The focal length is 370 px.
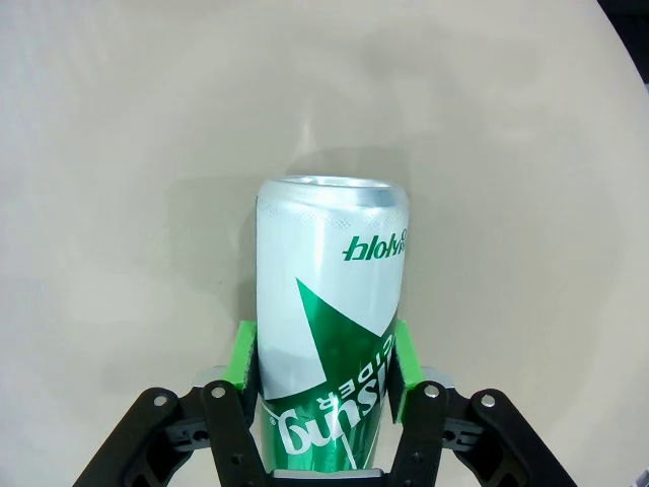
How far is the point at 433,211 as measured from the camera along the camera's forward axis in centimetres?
15.5

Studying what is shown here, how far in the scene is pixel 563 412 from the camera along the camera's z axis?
0.206m

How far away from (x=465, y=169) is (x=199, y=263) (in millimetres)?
123

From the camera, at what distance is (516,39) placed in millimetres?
136

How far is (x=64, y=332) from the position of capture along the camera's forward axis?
15.2cm

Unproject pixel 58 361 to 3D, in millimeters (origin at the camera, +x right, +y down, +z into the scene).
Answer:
(-146, 59, 156)

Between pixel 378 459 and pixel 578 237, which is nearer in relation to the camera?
pixel 578 237

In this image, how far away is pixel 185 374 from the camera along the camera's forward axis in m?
0.164

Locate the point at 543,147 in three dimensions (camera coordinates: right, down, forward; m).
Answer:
(0.106, -0.051, 0.152)

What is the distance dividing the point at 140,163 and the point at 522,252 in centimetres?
18.2

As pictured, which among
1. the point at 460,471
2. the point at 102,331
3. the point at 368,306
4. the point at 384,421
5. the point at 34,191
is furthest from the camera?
the point at 460,471

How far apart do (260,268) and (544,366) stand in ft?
0.599

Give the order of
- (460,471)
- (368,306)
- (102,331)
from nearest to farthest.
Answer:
1. (368,306)
2. (102,331)
3. (460,471)

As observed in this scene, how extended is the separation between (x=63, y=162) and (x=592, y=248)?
0.276m

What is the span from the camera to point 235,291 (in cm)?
15.5

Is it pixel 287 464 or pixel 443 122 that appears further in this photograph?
pixel 443 122

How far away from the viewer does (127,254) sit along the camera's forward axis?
146 mm

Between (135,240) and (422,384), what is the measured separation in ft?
0.418

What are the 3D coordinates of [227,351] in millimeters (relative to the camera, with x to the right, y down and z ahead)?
(-46, 46, 163)

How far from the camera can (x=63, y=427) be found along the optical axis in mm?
168

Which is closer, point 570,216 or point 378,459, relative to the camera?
point 570,216

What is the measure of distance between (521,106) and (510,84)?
0.011 m

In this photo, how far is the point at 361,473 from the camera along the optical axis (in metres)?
0.075
